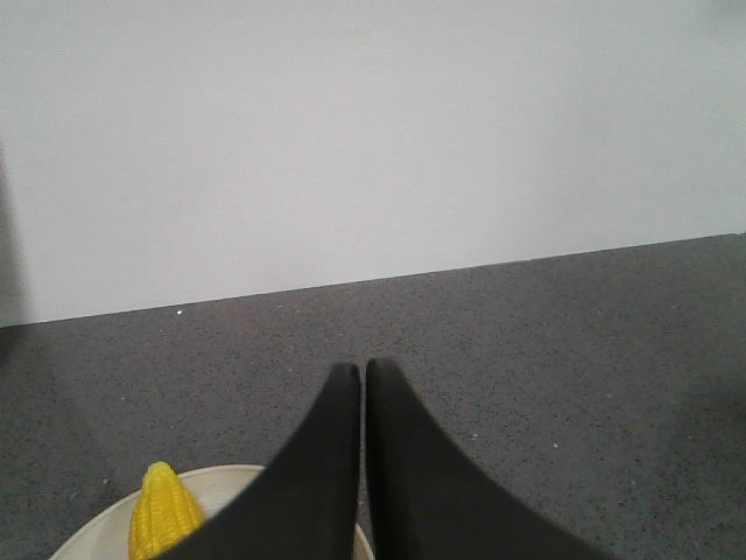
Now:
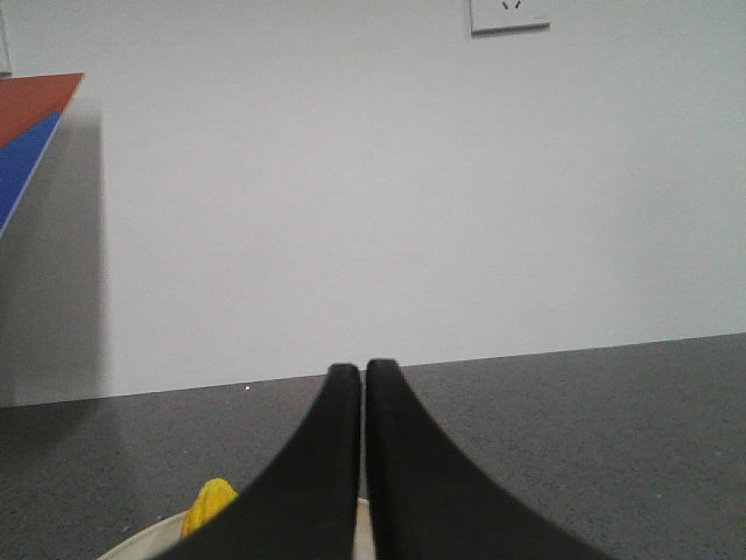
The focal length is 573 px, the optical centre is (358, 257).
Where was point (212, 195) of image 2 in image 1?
[118, 114]
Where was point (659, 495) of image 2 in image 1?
[555, 444]
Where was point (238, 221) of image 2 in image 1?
[151, 143]
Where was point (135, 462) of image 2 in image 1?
[73, 411]
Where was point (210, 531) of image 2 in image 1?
on the gripper
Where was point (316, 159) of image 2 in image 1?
[235, 73]
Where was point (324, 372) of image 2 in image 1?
[256, 291]
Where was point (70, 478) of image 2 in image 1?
[9, 432]
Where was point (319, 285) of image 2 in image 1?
[247, 208]
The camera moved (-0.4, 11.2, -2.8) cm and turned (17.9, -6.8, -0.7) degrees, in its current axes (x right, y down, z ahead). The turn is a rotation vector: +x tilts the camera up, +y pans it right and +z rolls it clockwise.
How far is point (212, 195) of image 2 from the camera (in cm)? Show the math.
Same point in image 1: (118, 114)
Lens distortion: small
Without the rotation = (118, 114) rotated by (-17.9, 6.8, 0.7) degrees = (201, 296)
Disparity in y = 296 - 195 = 101 px
Pixels from centre = 296 - 257 = 39 px
Depth = (focal length * move down - pixels from centre * move ahead) / disparity = (573 * 11.2 - 39 * (-2.8)) / 101 = (6417.6 - (-109.2)) / 101 = 6526.8 / 101 = 64.6 cm
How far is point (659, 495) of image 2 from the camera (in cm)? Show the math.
Same point in image 1: (555, 444)
Lens distortion: small
Without the rotation = (555, 444) rotated by (-17.9, 6.8, 0.7) degrees = (676, 696)
Disparity in y = 696 - 495 = 201 px
Pixels from centre = 696 - 257 = 439 px
Depth = (focal length * move down - pixels from centre * move ahead) / disparity = (573 * 11.2 - 439 * (-2.8)) / 201 = (6417.6 - (-1229.2)) / 201 = 7646.8 / 201 = 38.0 cm
